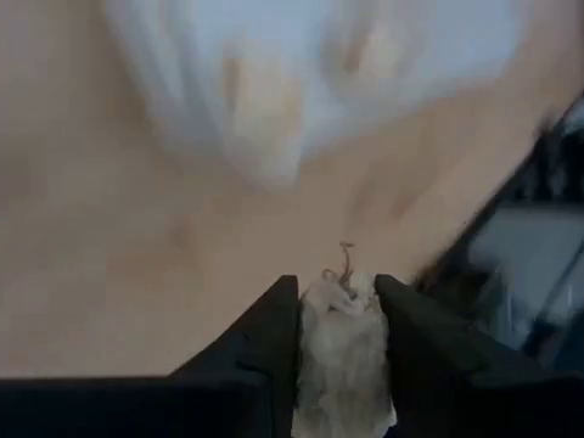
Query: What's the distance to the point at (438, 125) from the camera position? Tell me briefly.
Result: Close to 30.3 cm.
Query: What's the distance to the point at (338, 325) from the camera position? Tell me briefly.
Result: 8.6 cm, roughly.
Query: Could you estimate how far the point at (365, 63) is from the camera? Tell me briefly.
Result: Roughly 24.7 cm from the viewpoint.
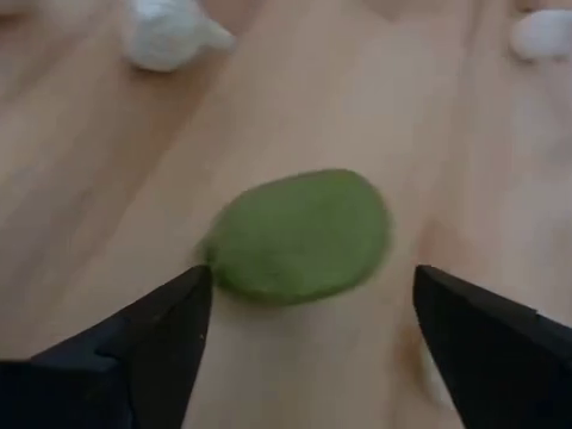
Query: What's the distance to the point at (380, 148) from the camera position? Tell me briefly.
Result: Close to 18.1 cm.
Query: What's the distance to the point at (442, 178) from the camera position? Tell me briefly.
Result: 18.9 cm, roughly.
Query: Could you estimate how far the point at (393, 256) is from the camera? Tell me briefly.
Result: Roughly 16.2 cm from the viewpoint.
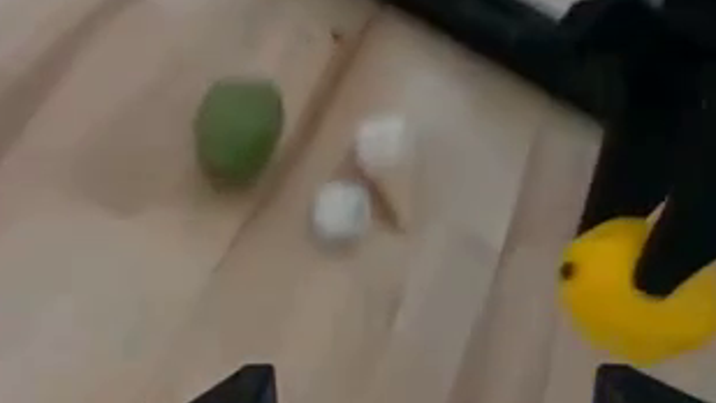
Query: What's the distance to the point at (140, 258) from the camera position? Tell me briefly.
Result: Close to 35.7 cm.
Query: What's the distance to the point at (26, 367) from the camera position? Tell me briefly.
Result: 30.7 cm, roughly.
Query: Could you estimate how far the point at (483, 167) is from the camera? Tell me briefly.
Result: Roughly 48.6 cm from the viewpoint.
